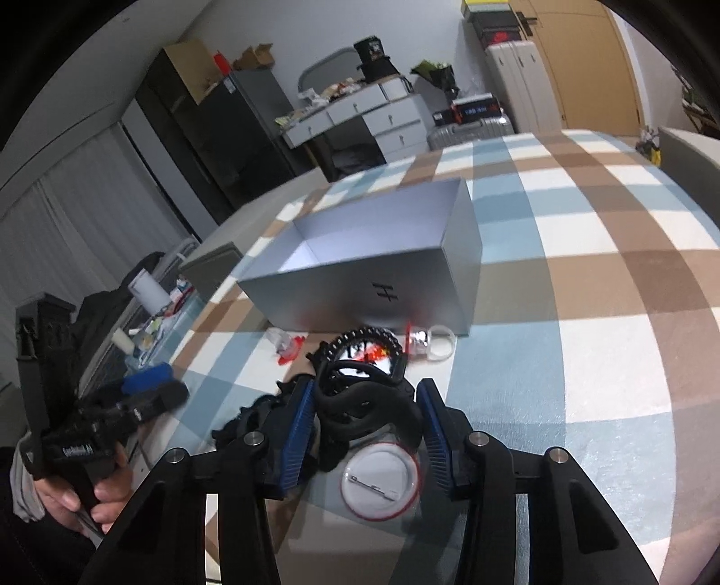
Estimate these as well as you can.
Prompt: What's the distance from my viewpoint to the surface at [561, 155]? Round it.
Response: about 28cm

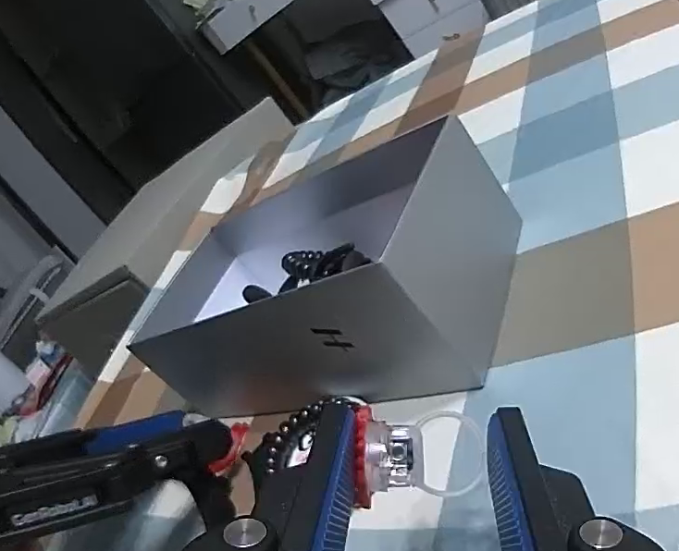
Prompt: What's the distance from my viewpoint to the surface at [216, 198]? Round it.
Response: about 68cm

